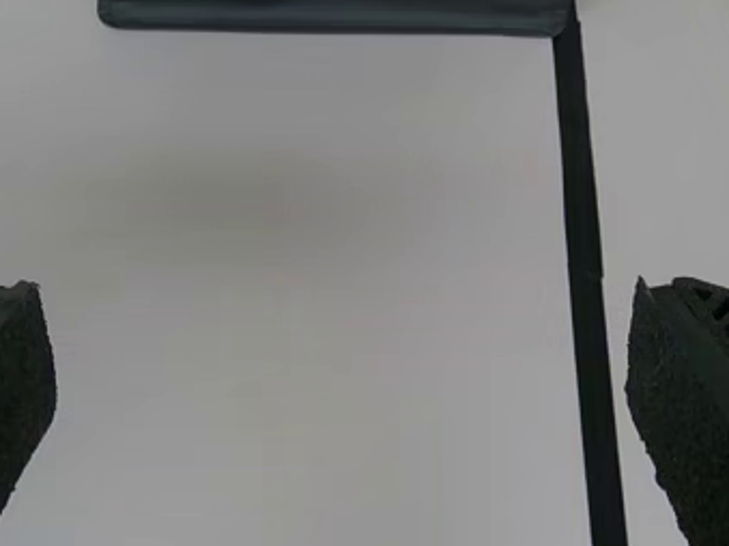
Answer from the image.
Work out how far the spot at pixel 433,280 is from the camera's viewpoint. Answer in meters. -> It's roughly 0.466 m from the lens.
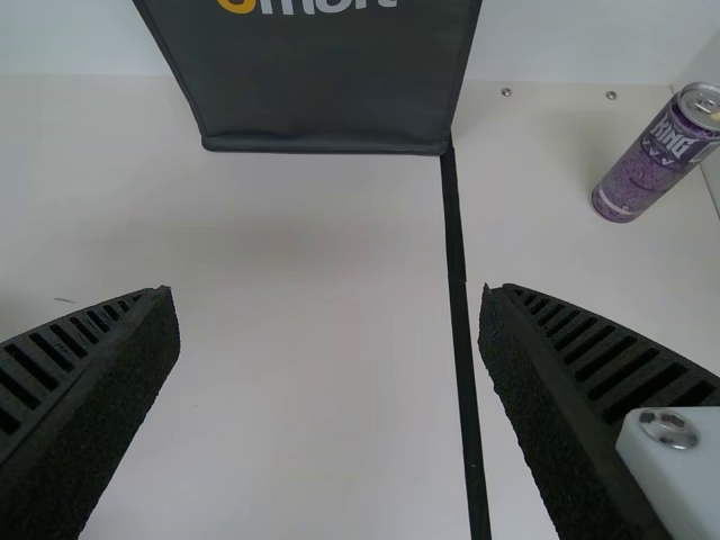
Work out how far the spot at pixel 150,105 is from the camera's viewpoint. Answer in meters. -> It's roughly 0.566 m from the lens.
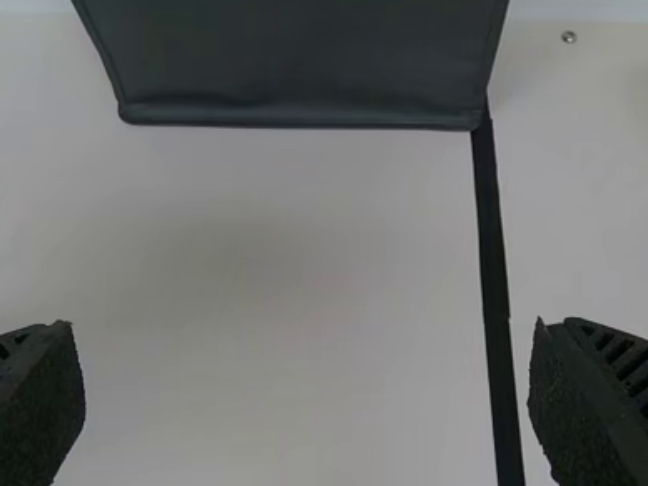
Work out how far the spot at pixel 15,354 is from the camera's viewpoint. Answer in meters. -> It's roughly 0.100 m from the lens.
